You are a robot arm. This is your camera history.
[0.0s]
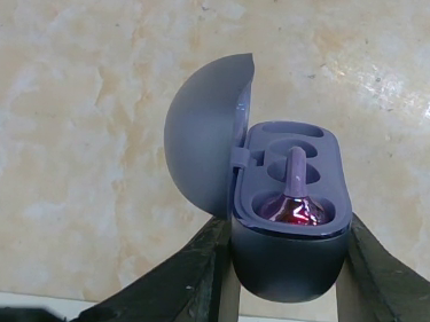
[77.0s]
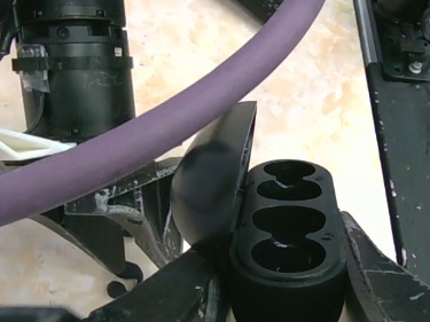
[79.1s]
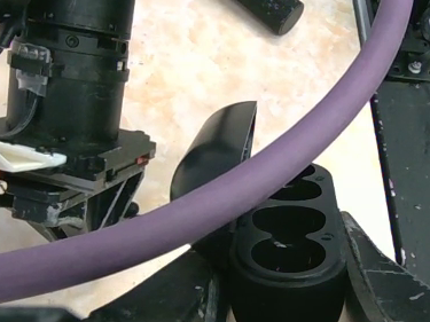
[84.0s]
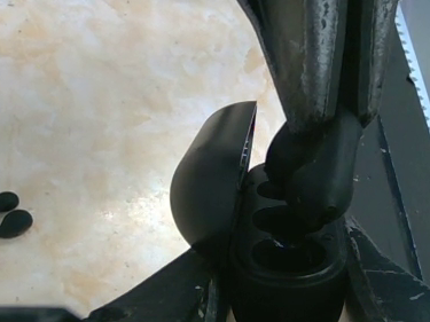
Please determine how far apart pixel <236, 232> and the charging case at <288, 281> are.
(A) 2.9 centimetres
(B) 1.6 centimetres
(B) 1.6 centimetres

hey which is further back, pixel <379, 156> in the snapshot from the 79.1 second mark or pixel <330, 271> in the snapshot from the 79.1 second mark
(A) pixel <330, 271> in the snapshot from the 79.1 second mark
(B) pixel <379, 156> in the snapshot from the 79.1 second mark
(B) pixel <379, 156> in the snapshot from the 79.1 second mark

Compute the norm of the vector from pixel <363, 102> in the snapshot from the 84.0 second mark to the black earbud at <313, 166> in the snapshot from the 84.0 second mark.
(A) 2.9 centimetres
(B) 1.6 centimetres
(B) 1.6 centimetres

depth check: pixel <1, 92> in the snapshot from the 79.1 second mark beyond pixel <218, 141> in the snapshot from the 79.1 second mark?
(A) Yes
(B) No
(A) Yes

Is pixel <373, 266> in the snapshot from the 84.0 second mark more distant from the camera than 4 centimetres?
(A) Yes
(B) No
(A) Yes

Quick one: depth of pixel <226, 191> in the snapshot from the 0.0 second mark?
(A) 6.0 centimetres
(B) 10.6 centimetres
(B) 10.6 centimetres

